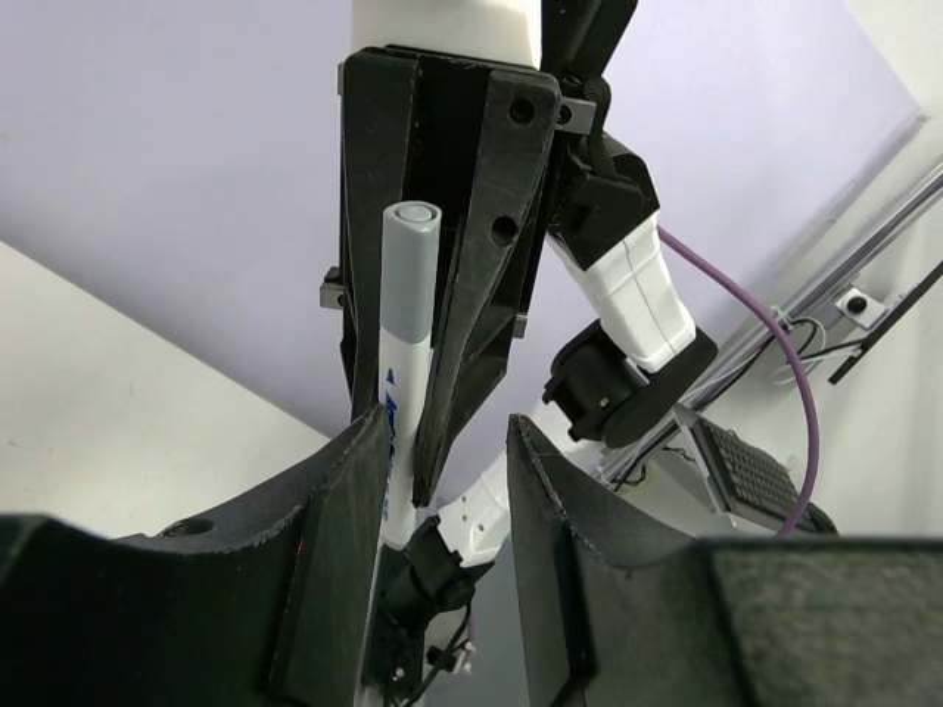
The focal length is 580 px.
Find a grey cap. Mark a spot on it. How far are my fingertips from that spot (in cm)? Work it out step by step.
Where the fingertips would meet: pixel (446, 425), depth ≈ 14.9 cm
Grey cap: pixel (410, 221), depth ≈ 11.8 cm
Ahead = object depth - fingertip depth = 11.8 - 14.9 = -3.1 cm
Right of the fingertips ≈ -0.6 cm
Down from the fingertips ≈ -4.5 cm
Total distance = √(ahead² + right² + down²) = √((-3.1)² + (-0.6)² + (-4.5)²) = 5.5 cm
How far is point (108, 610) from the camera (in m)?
0.041
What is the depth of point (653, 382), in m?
0.483
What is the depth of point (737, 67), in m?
0.728
